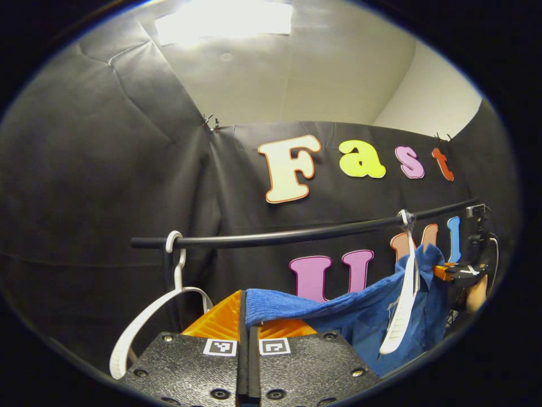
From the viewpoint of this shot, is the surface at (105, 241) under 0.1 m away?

No

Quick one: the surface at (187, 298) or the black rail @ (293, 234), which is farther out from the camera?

For the black rail @ (293, 234) versus the surface at (187, 298), the deeper object is the surface at (187, 298).

